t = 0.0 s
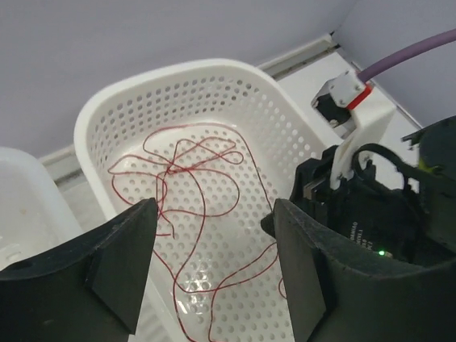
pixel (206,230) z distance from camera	350 mm
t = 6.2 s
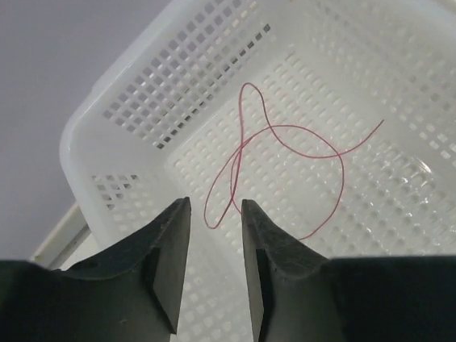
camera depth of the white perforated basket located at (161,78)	273 mm
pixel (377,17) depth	201 mm
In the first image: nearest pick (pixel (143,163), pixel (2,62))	pixel (2,62)
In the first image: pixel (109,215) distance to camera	246 mm
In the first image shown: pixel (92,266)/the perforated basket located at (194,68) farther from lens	the perforated basket located at (194,68)
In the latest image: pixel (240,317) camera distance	262 mm
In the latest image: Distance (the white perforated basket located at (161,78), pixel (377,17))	171 mm
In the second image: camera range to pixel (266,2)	268 mm
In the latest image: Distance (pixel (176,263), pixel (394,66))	202 mm
